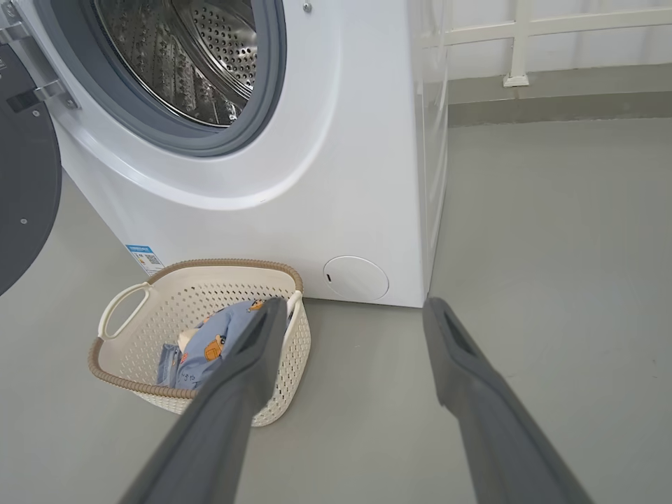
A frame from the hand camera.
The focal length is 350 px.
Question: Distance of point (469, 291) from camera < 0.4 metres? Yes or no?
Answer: No.

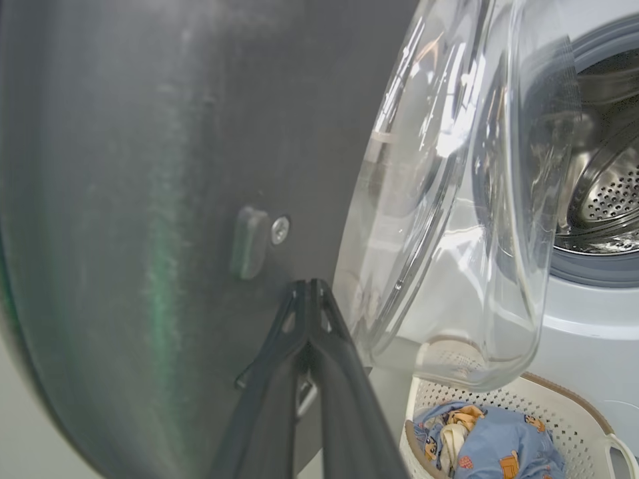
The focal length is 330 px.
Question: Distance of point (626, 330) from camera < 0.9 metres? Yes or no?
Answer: Yes.

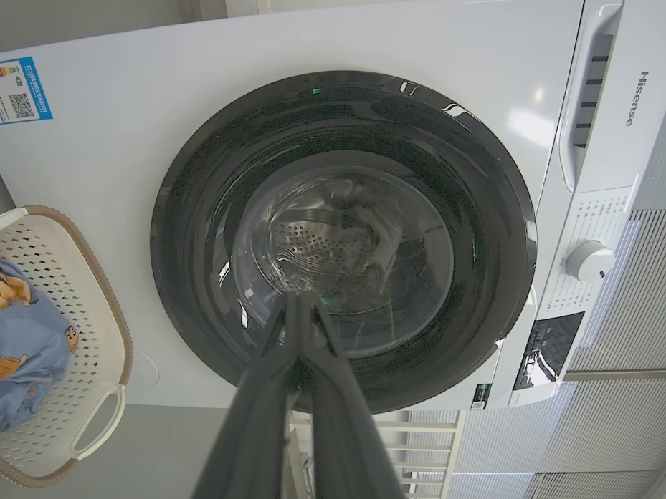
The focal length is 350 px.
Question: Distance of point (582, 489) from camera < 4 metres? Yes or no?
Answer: Yes.

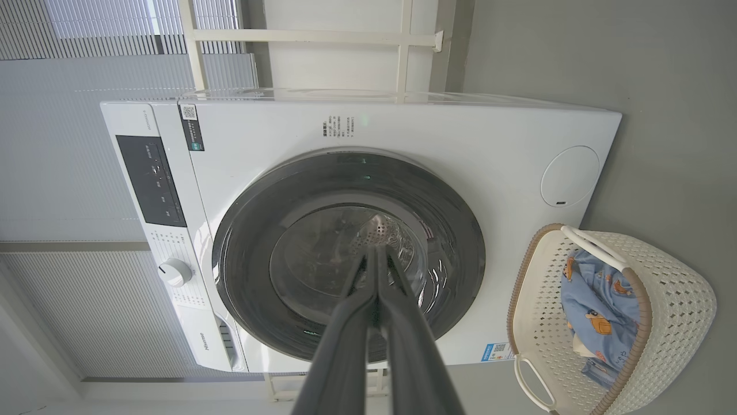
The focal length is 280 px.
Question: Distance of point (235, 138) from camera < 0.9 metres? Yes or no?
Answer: Yes.

